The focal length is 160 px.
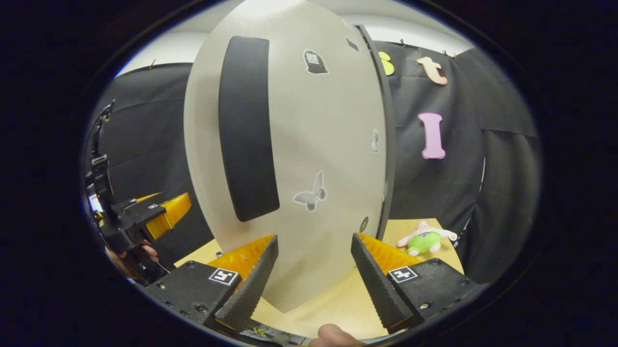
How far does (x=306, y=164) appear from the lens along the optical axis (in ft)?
0.55

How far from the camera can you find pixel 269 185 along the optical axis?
0.14 meters

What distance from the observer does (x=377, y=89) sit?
26.9cm

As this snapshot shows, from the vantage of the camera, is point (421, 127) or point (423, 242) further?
point (421, 127)

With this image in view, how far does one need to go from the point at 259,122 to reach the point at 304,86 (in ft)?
0.26

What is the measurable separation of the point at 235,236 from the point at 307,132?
5.45 inches

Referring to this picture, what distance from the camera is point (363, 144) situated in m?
0.25

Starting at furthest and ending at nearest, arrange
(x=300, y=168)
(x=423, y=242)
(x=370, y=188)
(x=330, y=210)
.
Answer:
(x=423, y=242) → (x=370, y=188) → (x=330, y=210) → (x=300, y=168)

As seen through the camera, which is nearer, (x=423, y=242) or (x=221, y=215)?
(x=221, y=215)

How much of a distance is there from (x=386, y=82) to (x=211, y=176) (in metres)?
0.40

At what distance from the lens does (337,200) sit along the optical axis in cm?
21.7

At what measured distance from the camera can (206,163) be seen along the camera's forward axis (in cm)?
9.4

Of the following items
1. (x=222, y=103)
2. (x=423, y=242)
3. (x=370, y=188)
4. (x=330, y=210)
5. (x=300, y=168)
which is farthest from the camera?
(x=423, y=242)

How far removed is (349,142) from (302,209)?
12.7 cm

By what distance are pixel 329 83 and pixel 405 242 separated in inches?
26.71

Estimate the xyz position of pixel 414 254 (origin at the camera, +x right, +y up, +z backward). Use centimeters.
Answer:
(40.0, -34.0, -42.7)

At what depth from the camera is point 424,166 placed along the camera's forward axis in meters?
0.68

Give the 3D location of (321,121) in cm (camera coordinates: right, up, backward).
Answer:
(1.3, 7.5, -17.2)

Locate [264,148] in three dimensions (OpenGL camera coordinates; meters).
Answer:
(-0.040, 0.028, -0.126)

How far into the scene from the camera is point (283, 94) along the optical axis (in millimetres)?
130

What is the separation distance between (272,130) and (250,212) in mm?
85

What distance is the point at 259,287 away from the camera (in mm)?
79
